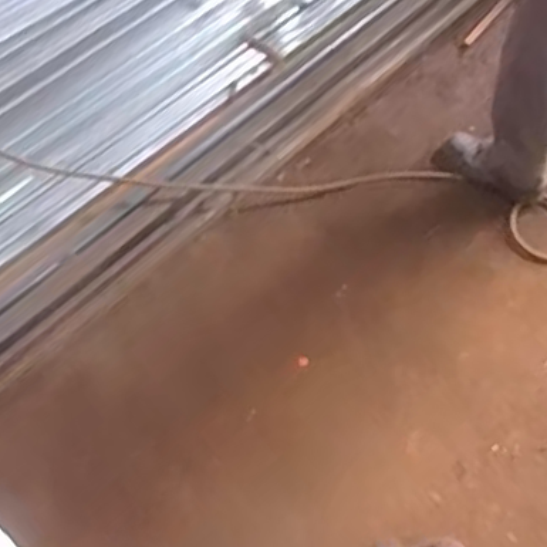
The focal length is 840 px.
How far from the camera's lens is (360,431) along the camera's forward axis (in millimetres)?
1756

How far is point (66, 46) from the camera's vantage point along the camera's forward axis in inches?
72.95

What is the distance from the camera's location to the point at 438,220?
6.849ft

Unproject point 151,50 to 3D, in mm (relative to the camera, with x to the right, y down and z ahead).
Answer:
(-309, -565, 2087)

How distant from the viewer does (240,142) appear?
2.131 metres

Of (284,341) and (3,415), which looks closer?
(3,415)

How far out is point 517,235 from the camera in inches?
81.29

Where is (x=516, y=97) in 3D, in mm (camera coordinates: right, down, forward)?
(576, -419, 1996)

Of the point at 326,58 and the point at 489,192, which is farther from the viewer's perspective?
the point at 326,58

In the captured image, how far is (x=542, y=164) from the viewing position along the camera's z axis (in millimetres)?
2047

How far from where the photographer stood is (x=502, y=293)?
6.497 feet

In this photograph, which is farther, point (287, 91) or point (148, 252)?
point (287, 91)

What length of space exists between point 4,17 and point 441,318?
116.2cm

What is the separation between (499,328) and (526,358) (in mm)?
89

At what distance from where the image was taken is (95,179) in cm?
199.2

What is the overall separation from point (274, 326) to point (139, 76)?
0.732 m

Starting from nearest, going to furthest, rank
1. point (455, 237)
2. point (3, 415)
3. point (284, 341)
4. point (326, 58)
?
1. point (3, 415)
2. point (284, 341)
3. point (455, 237)
4. point (326, 58)

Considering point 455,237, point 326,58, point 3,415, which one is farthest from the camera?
point 326,58

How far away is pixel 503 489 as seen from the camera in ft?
5.666

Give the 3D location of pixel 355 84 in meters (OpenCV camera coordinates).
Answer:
(0.228, -0.525, 2.314)

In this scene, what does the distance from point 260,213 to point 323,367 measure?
1.379 feet

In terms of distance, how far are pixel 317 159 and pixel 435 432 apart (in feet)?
2.499

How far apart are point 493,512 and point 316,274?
632 mm
